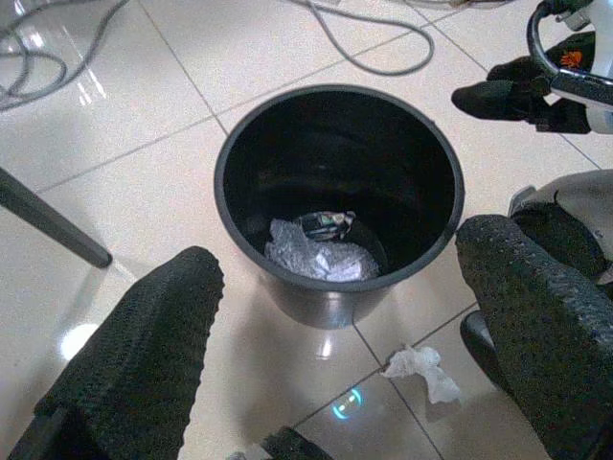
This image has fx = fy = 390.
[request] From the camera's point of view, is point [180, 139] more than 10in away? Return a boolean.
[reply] true
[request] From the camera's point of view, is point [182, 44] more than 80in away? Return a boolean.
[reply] false
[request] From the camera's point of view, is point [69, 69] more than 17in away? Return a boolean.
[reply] true
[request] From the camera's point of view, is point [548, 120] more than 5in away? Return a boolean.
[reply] true
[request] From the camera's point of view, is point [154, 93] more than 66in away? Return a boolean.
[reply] false
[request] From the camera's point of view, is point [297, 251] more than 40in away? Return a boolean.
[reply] false
